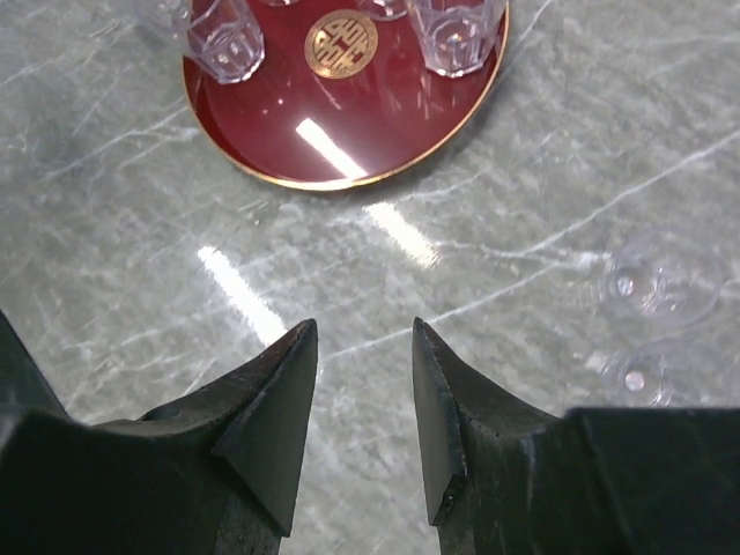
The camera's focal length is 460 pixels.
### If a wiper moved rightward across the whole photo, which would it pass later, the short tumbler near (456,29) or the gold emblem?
The short tumbler.

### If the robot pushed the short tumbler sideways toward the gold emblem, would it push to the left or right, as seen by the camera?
Left.

